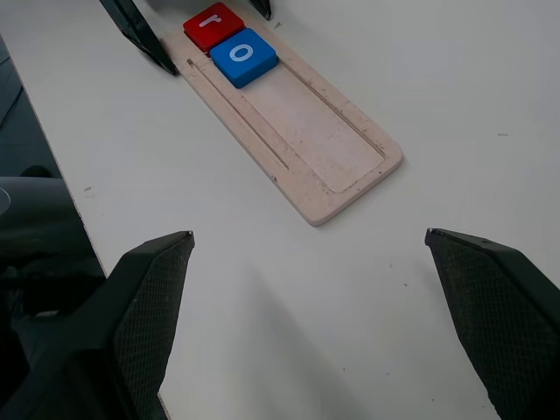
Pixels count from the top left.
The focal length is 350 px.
**Question:** what depth is the tray at x=325, y=149 at
(Unit: cm) Round it.
**Answer:** 19 centimeters

**Question:** Estimate the distance that separates the spot at pixel x=181, y=36 and the tray at x=325, y=149. (Unit: cm) Round it.
**Answer:** 14 centimeters

**Question:** How far is the spot at pixel x=296, y=173 to the spot at pixel x=320, y=196? (Unit: cm) Round it.
**Answer:** 2 centimeters

**Question:** Depth-wise, which is further back, the spot at pixel x=381, y=130 or the spot at pixel x=228, y=16?
**Answer:** The spot at pixel x=228, y=16

**Question:** How much distance separates the camera from the spot at pixel x=320, y=196? (Unit: cm) Round it.
**Answer:** 18 centimeters

**Question:** Find how much deeper the spot at pixel x=181, y=36 is than the spot at pixel x=528, y=333 in this image. (Unit: cm) Round it.
**Answer:** 18 centimeters

**Question:** How far is the spot at pixel x=381, y=130 located from the spot at pixel x=228, y=16? (Unit: cm) Round it.
**Answer:** 14 centimeters

